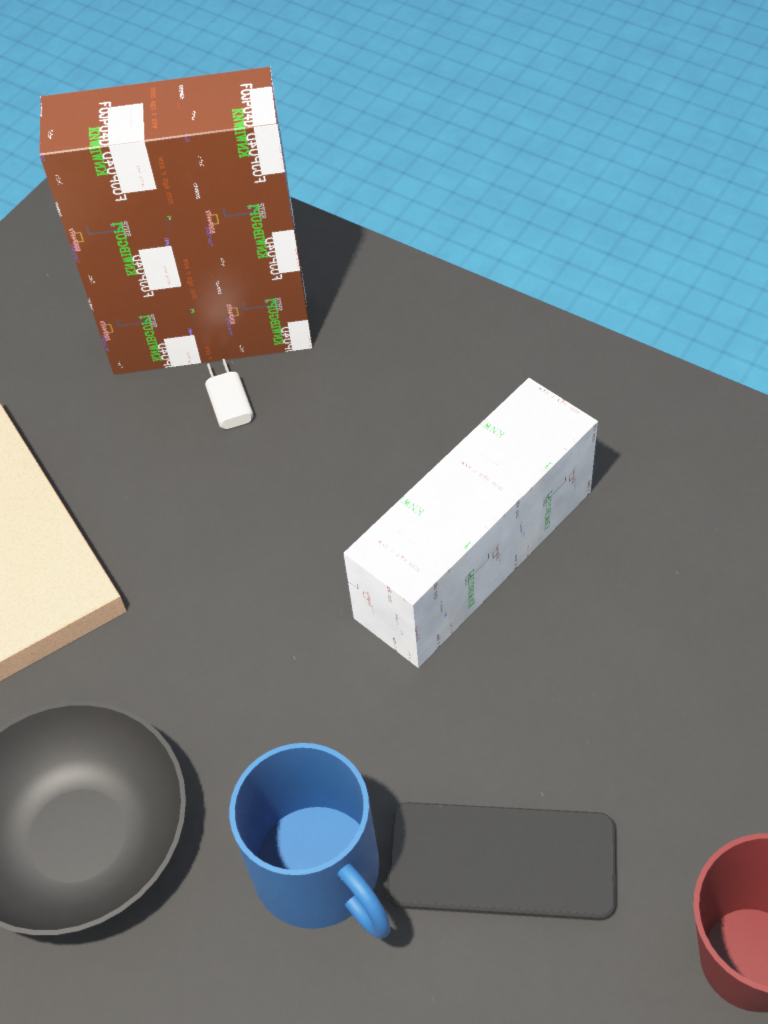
> What's the z-distance of the point at column 666, row 622 from the camera?
About 38.9 inches.
> What is the depth value of the mug at column 306, row 830?
Looks like 36.0 inches.
> Please report the distance between the lens and the bowl at column 83, row 815.
It's roughly 36.6 inches from the lens.
> Next: the phone at column 502, row 861 or the charger at column 228, row 399, which is closer to the camera?
Going with the phone.
